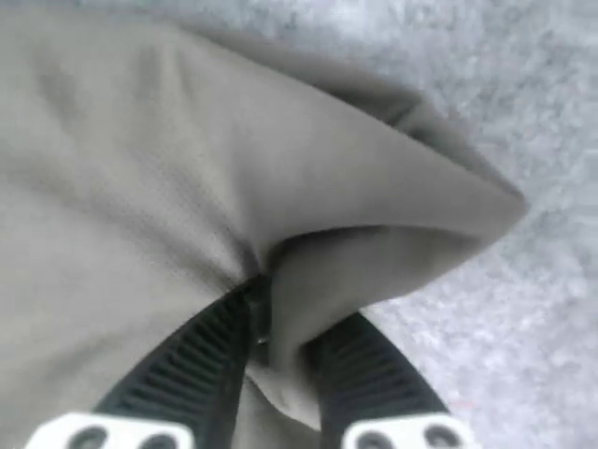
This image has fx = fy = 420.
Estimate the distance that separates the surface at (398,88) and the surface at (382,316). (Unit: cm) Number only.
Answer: 6.4
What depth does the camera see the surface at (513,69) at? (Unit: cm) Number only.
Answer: 9.6
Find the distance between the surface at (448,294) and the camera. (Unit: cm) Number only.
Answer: 12.1
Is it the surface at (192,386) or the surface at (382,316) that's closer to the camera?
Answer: surface at (192,386)
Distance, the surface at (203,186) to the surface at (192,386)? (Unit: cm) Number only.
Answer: 5.1
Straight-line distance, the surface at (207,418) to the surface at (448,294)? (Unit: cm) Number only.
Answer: 7.4
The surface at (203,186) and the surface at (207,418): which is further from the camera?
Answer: surface at (203,186)
